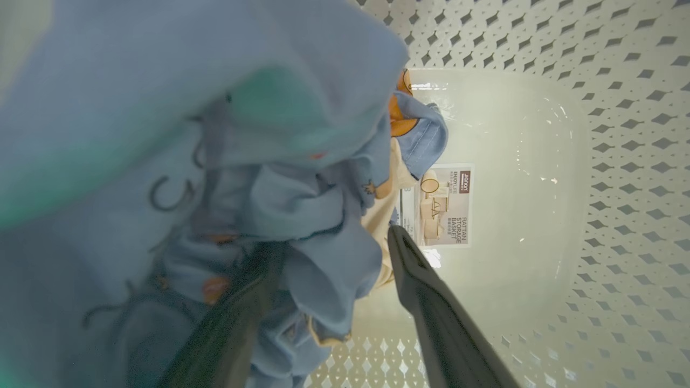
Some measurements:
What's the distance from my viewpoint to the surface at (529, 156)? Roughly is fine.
It's about 16 cm away.
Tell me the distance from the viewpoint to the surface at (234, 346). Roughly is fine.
Somewhere near 6 cm.
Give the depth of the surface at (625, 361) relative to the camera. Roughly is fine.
About 12 cm.
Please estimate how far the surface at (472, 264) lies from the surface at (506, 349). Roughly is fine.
5 cm
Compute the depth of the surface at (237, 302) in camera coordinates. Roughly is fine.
The camera is 7 cm from the surface at (237, 302).
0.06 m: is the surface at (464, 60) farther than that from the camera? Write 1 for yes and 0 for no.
1
